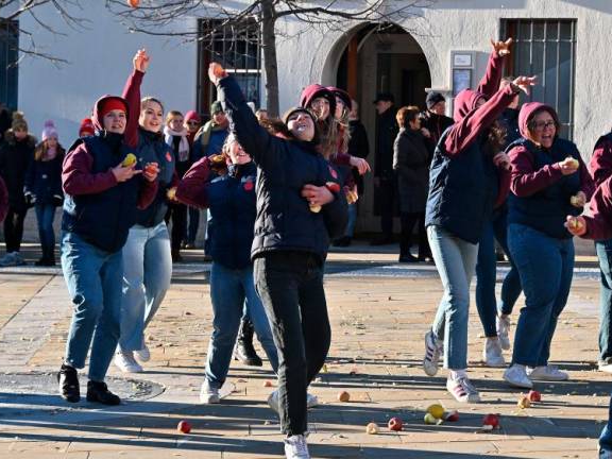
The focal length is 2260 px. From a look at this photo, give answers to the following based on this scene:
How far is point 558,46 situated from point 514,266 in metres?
15.4

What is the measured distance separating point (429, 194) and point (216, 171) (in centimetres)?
137

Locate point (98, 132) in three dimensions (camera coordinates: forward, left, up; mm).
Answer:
(13724, 1259, 589)

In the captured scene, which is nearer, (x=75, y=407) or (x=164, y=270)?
(x=75, y=407)

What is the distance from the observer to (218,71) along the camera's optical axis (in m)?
10.7

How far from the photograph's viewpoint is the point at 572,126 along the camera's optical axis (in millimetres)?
30725

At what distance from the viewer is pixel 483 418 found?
501 inches

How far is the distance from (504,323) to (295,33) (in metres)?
15.1

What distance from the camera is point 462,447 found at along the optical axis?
38.1 ft

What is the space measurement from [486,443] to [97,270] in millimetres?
2910

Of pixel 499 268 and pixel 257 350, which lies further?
pixel 499 268

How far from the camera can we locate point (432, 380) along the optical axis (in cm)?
1479

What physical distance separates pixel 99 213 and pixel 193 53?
60.1ft

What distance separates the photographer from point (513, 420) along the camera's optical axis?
500 inches

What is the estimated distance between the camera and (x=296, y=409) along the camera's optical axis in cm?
1093

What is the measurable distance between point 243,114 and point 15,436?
100.0 inches

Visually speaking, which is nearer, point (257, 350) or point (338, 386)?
point (338, 386)

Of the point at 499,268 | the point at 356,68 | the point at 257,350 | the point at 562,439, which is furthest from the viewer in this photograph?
the point at 356,68

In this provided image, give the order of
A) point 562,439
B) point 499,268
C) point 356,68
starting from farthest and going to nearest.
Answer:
point 356,68
point 499,268
point 562,439

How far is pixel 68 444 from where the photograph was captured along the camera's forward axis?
11.8 meters

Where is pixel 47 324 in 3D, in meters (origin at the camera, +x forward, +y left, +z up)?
(19.05, 2.18, -0.80)

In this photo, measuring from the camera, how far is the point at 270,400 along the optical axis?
12032 millimetres

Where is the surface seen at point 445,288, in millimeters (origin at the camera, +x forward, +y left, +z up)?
(13926, -860, -363)
